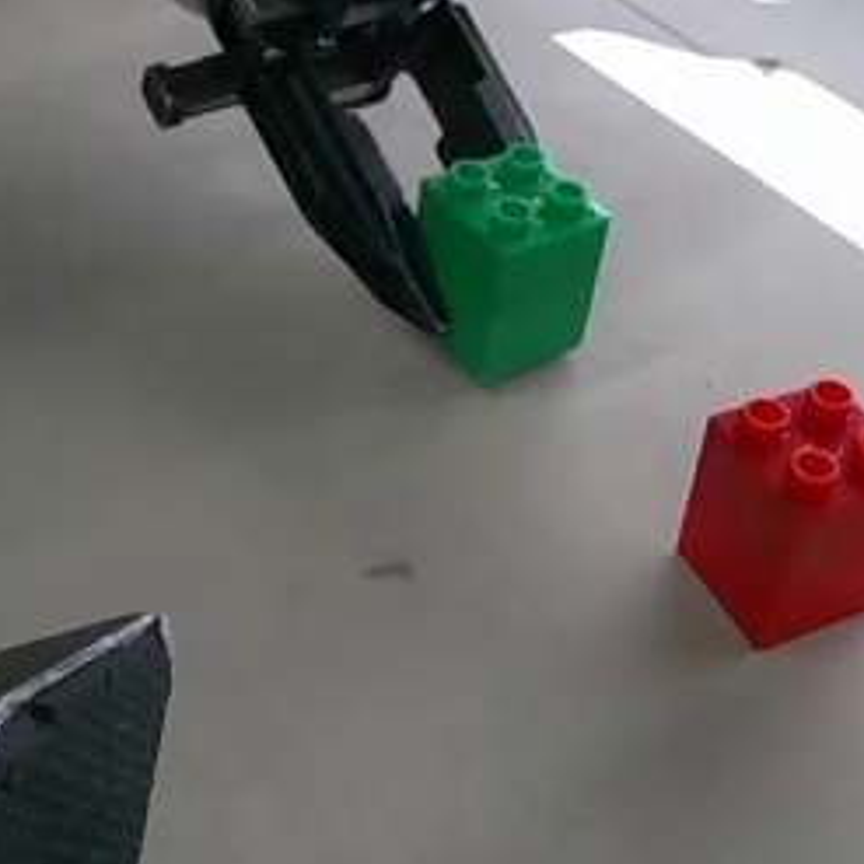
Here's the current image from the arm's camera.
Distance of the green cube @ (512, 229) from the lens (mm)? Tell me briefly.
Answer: The green cube @ (512, 229) sits about 293mm away.
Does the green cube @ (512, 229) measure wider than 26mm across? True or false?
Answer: true
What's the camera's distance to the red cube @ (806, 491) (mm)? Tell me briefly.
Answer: I'd estimate 244mm.
